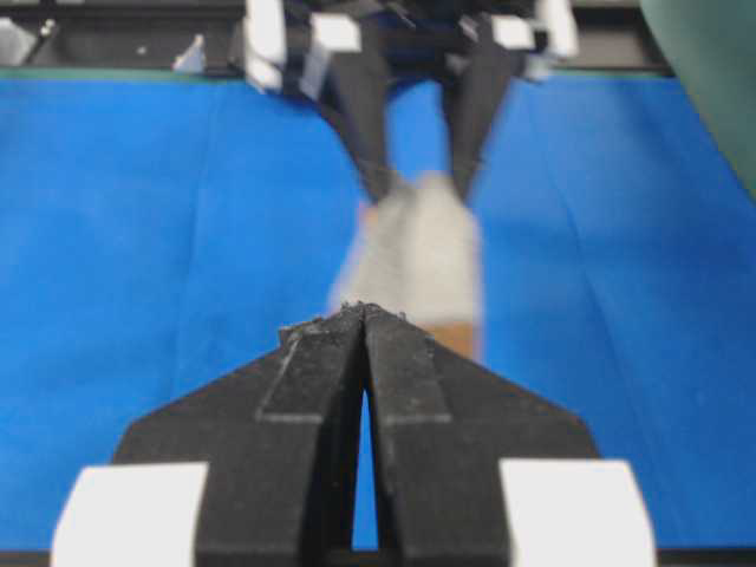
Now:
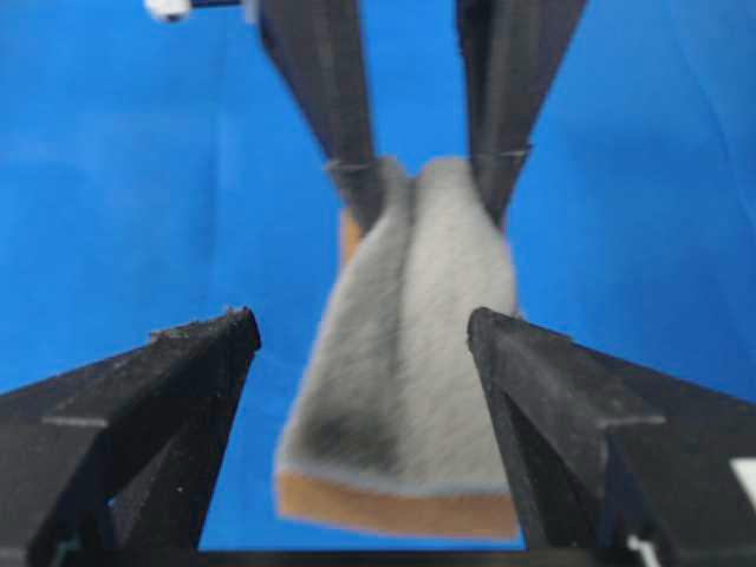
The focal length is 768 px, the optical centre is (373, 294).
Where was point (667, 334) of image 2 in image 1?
[529, 352]
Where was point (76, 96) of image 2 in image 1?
[84, 164]
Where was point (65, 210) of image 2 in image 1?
[69, 241]
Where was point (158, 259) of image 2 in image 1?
[143, 279]
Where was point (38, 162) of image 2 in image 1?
[49, 206]
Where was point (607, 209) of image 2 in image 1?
[492, 270]
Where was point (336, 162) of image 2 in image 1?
moved
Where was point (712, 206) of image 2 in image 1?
[568, 273]
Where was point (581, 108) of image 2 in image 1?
[478, 204]
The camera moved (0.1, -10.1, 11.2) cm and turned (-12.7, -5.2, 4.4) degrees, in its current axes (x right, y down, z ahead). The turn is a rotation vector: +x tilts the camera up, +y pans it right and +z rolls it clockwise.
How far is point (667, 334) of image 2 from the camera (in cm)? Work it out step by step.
Match in image 1: (529, 352)
Lens distortion: small
Corrected for the turn = (529, 352) rotated by (12.7, 5.2, -4.4) degrees = (603, 165)
Disparity in y = 165 - 334 = -169 px
Pixels from centre = 165 - 294 = -129 px
Depth = (focal length × move down - pixels from centre × move ahead) / disparity = (768 × (-10.1) - (-129) × 11.2) / (-169) = (-7756.8 - (-1444.8)) / (-169) = -6312 / (-169) = 37.3 cm
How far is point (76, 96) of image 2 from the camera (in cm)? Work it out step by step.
Match in image 1: (84, 164)
Lens distortion: small
Corrected for the turn = (84, 164) rotated by (12.7, 5.2, -4.4) degrees = (131, 7)
Disparity in y = 7 - 96 = -89 px
Pixels from centre = 7 - 294 = -287 px
Depth = (focal length × move down - pixels from centre × move ahead) / disparity = (768 × (-10.1) - (-287) × 11.2) / (-89) = (-7756.8 - (-3214.4)) / (-89) = -4542.4 / (-89) = 51.0 cm
